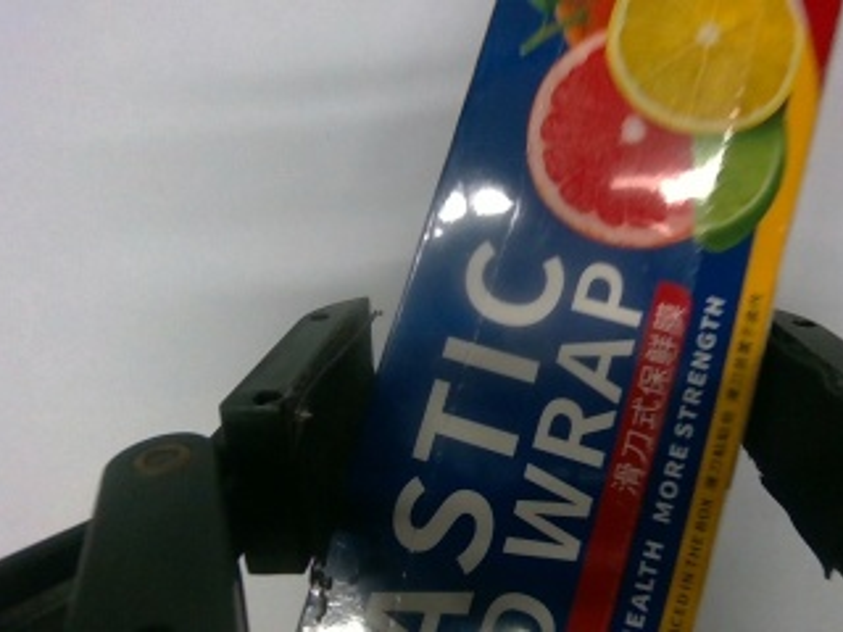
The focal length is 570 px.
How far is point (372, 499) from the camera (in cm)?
7.1
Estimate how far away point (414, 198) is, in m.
0.142
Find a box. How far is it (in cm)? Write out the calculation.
Pixel: (570, 364)
Edge pixels: (414, 267), (759, 353)
Apparent size = sqrt((759 - 414)^2 + (353 - 267)^2) = 356 px
Physical size ≈ 4.5 cm
Depth = focal length * physical size / apparent size = 570 * 4.5 / 356 = 7.2 cm
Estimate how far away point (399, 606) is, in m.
0.069
